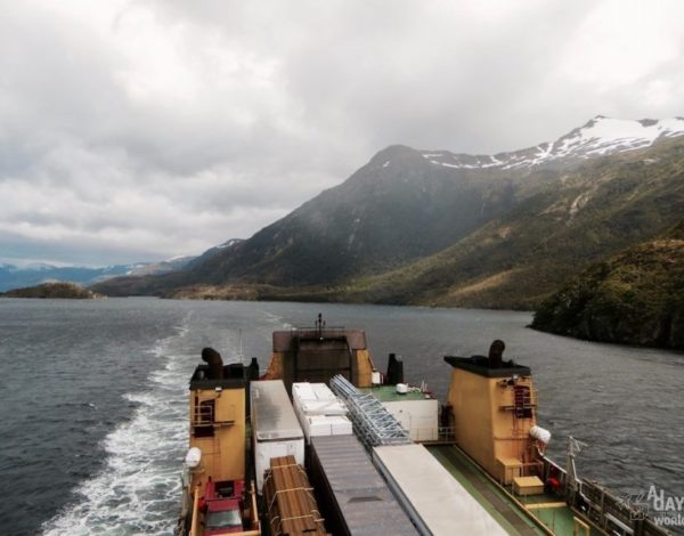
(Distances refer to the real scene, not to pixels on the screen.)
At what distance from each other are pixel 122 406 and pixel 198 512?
125 ft

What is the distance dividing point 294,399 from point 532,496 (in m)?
13.1

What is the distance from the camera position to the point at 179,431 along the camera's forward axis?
41750 mm

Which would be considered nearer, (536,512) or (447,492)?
(447,492)

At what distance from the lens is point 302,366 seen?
36.0m

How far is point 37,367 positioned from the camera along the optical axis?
7081 centimetres

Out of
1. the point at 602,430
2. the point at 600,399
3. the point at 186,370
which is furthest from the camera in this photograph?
the point at 186,370

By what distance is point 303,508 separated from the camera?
15148 millimetres

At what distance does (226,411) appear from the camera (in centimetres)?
2103

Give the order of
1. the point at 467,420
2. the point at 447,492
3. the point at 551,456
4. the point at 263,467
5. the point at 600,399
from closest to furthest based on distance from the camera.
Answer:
the point at 447,492 < the point at 263,467 < the point at 467,420 < the point at 551,456 < the point at 600,399

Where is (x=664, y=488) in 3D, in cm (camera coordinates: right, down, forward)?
(2396, 1641, 3447)

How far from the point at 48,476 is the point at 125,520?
10.8m

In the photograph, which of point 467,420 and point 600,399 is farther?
point 600,399

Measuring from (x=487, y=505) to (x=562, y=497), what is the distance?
12.5ft

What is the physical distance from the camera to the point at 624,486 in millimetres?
34406

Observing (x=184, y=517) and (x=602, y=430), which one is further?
(x=602, y=430)

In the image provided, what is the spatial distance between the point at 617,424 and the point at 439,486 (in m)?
43.6

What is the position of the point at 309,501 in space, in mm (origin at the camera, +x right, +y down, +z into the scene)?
(-1098, 7882, 15664)

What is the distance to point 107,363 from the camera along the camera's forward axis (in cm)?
7569

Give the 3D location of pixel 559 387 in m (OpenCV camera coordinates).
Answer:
(31.32, 17.18, 66.81)

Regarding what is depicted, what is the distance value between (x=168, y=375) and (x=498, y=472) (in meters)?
55.6

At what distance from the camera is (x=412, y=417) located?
28.5 m

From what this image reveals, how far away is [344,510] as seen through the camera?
14625 mm
